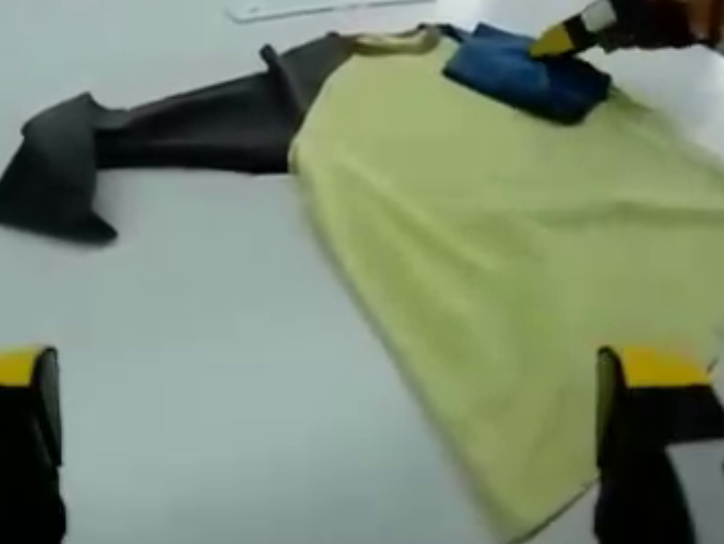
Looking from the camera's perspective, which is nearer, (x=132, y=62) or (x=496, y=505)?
(x=496, y=505)

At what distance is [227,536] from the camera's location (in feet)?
0.497

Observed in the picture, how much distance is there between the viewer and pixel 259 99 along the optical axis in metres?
0.340

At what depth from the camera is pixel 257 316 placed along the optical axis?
0.722 feet

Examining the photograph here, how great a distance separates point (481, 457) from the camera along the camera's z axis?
17.9 cm

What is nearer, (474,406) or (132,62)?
(474,406)

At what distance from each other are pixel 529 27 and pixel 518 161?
34.0cm

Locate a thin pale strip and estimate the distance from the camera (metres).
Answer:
(327, 7), 0.517 metres

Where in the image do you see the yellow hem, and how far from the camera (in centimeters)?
(545, 490), 16.9 centimeters

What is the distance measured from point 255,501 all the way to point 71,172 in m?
0.211

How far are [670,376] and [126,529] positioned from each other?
18.4cm

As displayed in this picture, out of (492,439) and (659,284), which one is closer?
(492,439)

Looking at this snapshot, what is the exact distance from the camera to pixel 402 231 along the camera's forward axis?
261 mm

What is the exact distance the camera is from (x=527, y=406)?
7.65 inches

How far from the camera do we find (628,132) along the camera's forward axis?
35.4 centimetres

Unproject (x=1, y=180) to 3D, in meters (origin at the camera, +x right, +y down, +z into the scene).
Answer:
(-0.231, -0.044, 0.228)

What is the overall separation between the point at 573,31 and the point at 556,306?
28.5cm

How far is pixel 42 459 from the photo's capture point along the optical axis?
0.220 feet

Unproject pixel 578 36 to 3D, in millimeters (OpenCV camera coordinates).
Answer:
(209, -206, 359)
